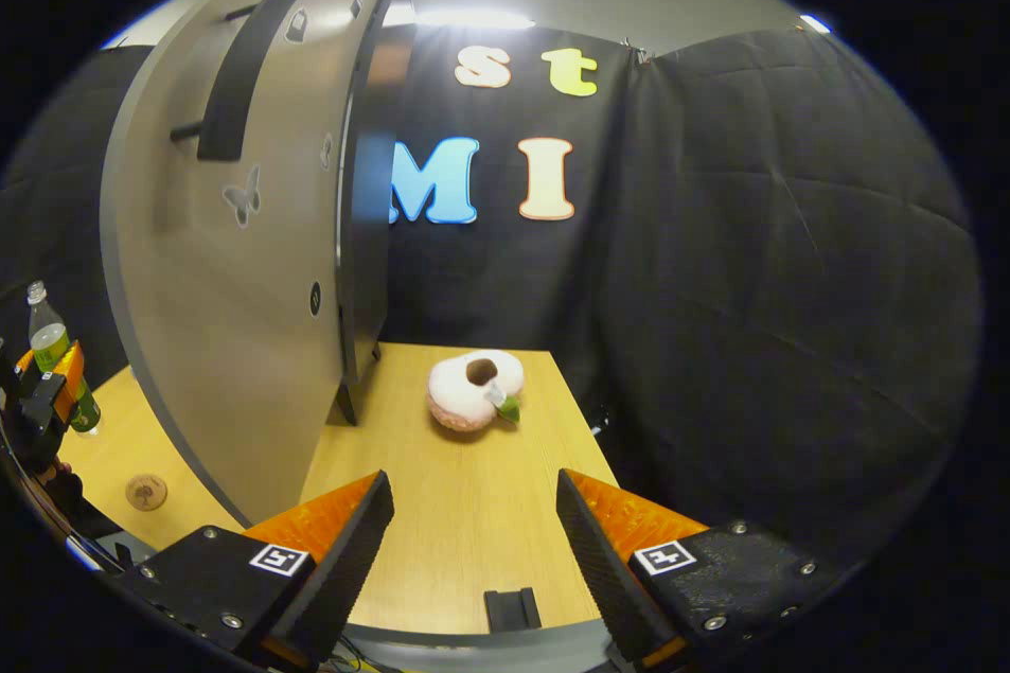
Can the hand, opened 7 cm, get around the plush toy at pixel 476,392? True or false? false
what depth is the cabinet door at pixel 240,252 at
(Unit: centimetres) 17.9
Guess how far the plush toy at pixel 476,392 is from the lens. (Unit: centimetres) 51.1
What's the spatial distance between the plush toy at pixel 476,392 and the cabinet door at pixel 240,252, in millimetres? 406
